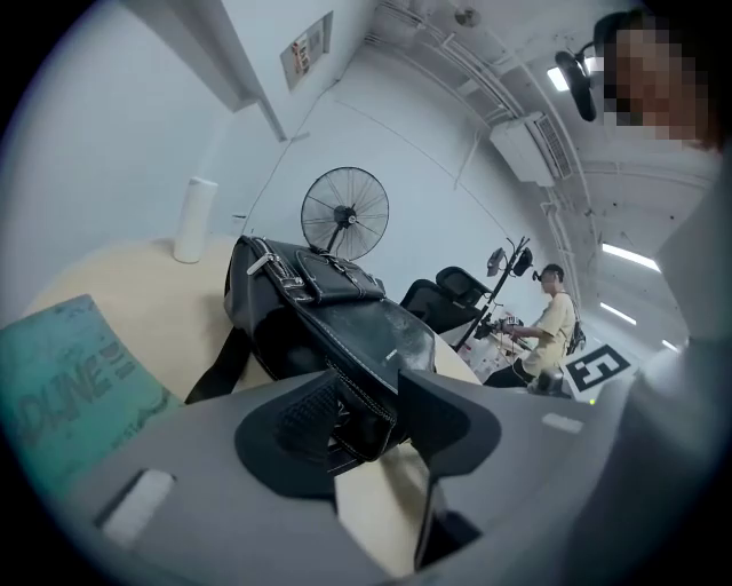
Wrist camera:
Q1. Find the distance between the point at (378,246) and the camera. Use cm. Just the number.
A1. 172.1

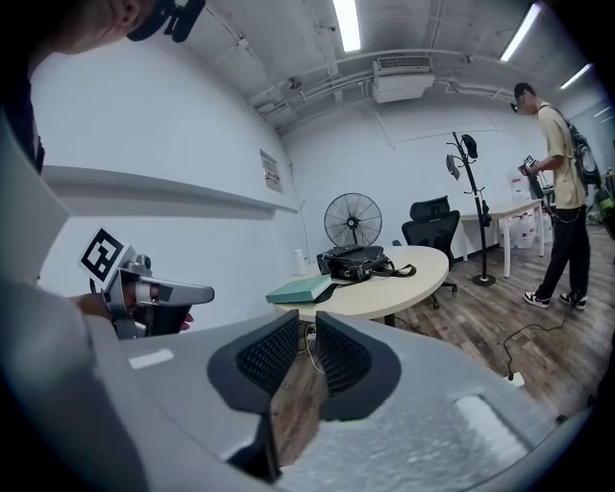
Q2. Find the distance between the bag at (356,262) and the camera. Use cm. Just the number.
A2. 57.2

